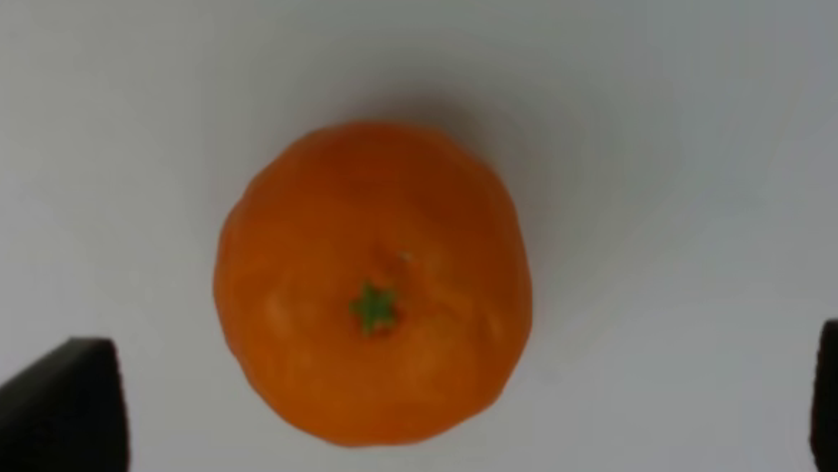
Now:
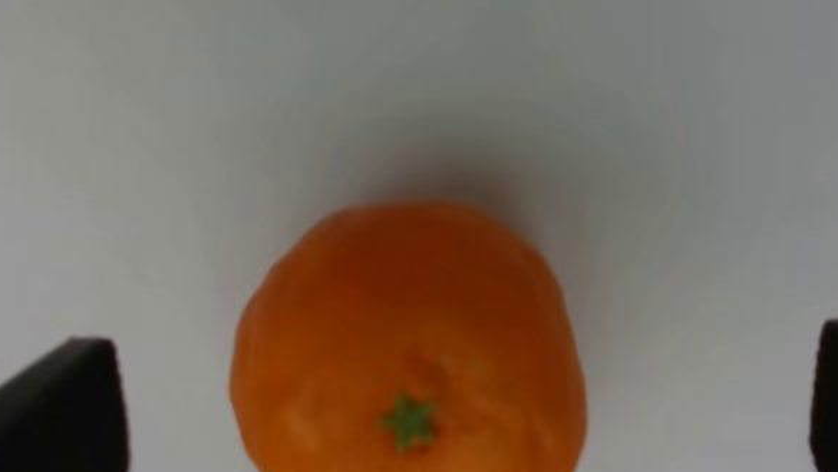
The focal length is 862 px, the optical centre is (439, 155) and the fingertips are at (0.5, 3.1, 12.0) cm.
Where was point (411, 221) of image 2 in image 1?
[378, 137]
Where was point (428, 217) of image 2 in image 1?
[394, 134]
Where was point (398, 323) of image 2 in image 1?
[365, 222]
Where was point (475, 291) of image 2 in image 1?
[435, 198]
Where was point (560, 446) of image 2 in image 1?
[507, 333]
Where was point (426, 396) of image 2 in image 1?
[389, 286]
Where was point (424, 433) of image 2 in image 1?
[386, 318]
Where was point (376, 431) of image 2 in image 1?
[344, 315]
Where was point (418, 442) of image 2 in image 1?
[381, 325]
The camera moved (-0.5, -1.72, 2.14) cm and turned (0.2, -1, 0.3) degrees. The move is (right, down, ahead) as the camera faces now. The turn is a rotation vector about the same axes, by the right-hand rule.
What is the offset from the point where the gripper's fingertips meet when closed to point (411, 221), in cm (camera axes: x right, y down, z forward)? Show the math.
Same point in image 1: (378, 137)
Lens distortion: small
Corrected for the turn = (378, 137) rotated by (-0.2, 1, -0.3) degrees = (393, 140)
Disparity in y = 140 - 221 = -81 px
Pixels from centre = 140 - 155 = -15 px
Depth = (focal length × move down - pixels from centre × move ahead) / disparity = (862 × (-1.72) - (-15) × 2.14) / (-81) = (-1482.64 - (-32.1)) / (-81) = -1450.54 / (-81) = 17.9 cm
Right of the camera = (x - centre x) × depth / focal length = (411 - 439) × 17.9 / 862 = -0.6 cm
Down from the camera = (y - centre y) × depth / focal length = (221 - 155) × 17.9 / 862 = 1.4 cm
Offset = (right, down, depth) - fingertips = (-0.6, 1.4, 17.9) - (0.5, 3.1, 12.0) = (-1.1, -1.7, 5.9) cm
Between the fingers? no
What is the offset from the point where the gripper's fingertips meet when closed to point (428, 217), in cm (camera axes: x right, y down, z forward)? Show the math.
Same point in image 1: (394, 134)
Lens distortion: small
Corrected for the turn = (394, 134) rotated by (-0.2, 1, -0.3) degrees = (409, 137)
Disparity in y = 137 - 217 = -80 px
Pixels from centre = 137 - 155 = -18 px
Depth = (focal length × move down - pixels from centre × move ahead) / disparity = (862 × (-1.72) - (-18) × 2.14) / (-80) = (-1482.64 - (-38.52)) / (-80) = -1444.12 / (-80) = 18.1 cm
Right of the camera = (x - centre x) × depth / focal length = (428 - 439) × 18.1 / 862 = -0.2 cm
Down from the camera = (y - centre y) × depth / focal length = (217 - 155) × 18.1 / 862 = 1.3 cm
Offset = (right, down, depth) - fingertips = (-0.2, 1.3, 18.1) - (0.5, 3.1, 12.0) = (-0.7, -1.8, 6.1) cm
Between the fingers? no
